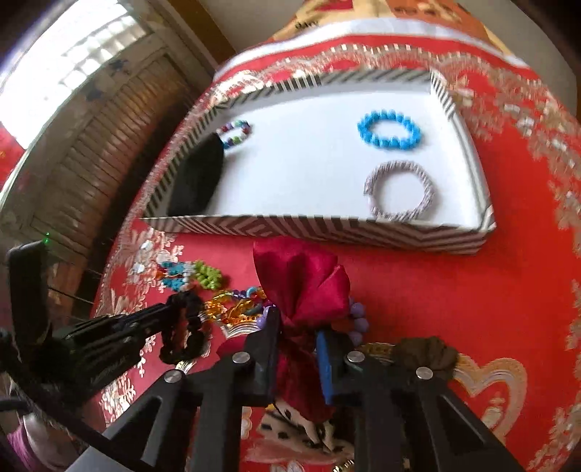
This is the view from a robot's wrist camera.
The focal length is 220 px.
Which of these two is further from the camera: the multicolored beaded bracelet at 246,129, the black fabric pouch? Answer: The multicolored beaded bracelet
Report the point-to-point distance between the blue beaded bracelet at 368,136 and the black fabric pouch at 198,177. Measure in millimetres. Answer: About 179 mm
